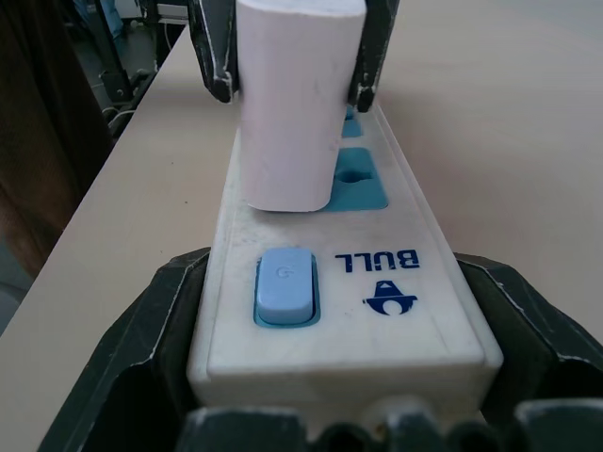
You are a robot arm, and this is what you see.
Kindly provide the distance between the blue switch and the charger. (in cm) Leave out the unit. 3.6
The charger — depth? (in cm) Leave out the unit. 7.4
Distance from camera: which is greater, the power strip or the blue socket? blue socket
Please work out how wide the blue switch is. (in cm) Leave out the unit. 1.2
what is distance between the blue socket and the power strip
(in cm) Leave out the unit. 4.7
